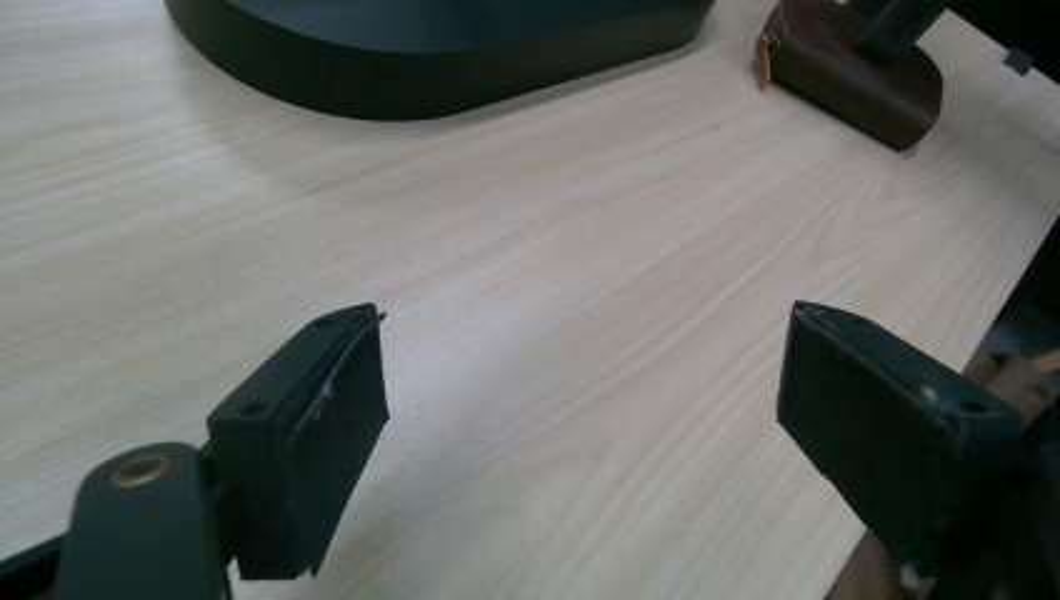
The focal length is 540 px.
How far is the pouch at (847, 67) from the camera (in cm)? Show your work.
True size ≈ 10.4 cm
Edge pixels: (763, 28), (938, 109)
Size in pixels = √((938 − 763)² + (109 − 28)²) = 193 px
Depth = focal length × true size ÷ size in pixels = 540 × 10.4 ÷ 193 = 29.1 cm
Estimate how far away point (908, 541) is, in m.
0.069
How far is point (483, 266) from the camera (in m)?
0.180
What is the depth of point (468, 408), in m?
0.153
